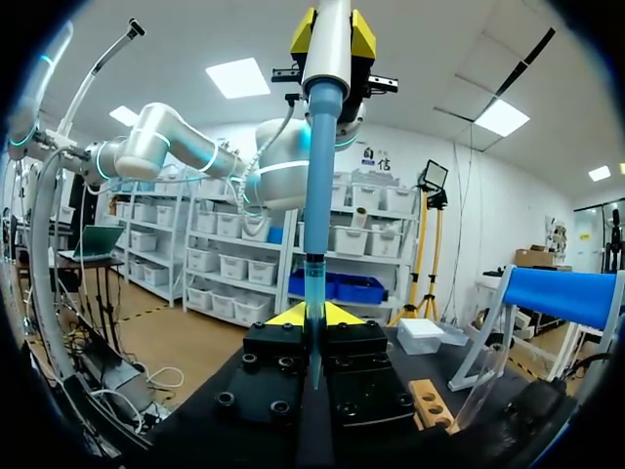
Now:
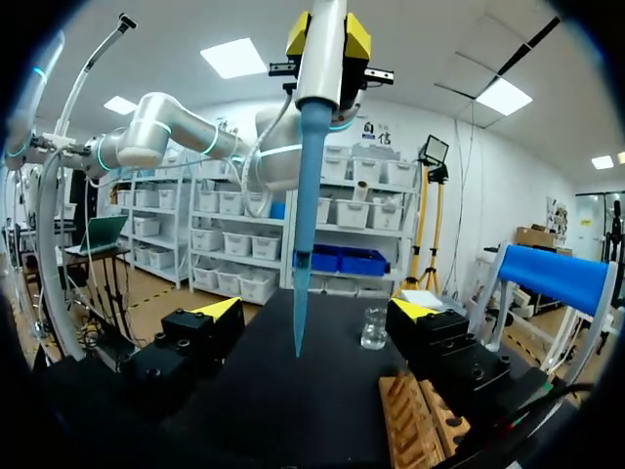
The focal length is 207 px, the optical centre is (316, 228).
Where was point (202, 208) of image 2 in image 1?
[200, 228]
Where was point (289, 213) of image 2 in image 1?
[287, 236]
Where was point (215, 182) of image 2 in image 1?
[214, 203]
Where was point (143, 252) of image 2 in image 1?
[138, 267]
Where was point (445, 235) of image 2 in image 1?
[444, 261]
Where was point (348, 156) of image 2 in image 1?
[347, 182]
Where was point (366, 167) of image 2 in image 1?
[365, 193]
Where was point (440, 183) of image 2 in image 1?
[439, 208]
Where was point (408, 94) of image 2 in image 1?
[408, 119]
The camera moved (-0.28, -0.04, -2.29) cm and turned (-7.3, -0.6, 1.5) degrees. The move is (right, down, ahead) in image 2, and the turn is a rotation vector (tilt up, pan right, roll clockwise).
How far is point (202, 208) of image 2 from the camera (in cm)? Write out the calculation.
Match in image 1: (200, 228)
Lens distortion: too large to triangulate
Depth by eye ≈ 205.3 cm
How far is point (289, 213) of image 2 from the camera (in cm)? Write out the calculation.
Match in image 1: (287, 236)
Lens distortion: small
With the camera's turn undone = (287, 236) rotated by (7.3, 0.6, -1.5) degrees = (289, 210)
Shift in y = 210 - 213 = -3 px, too small to triangulate
Depth by eye ≈ 188.1 cm
